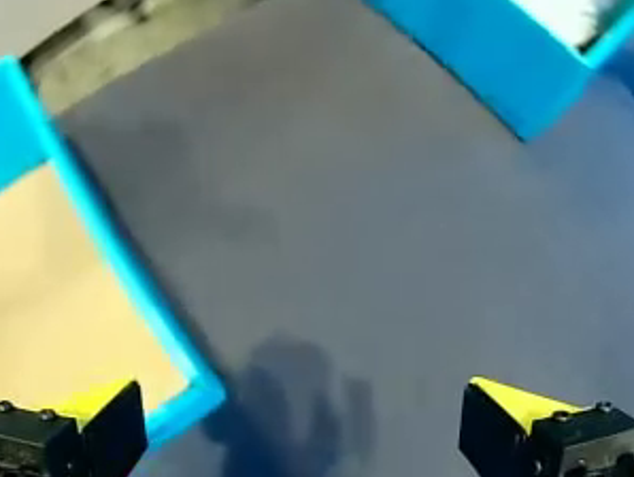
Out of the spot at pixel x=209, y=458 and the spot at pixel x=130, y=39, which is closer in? The spot at pixel x=209, y=458 is closer to the camera.
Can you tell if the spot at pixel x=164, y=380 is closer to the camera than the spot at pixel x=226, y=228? yes
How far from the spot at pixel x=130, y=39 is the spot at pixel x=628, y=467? Best guess: 173.9 cm.
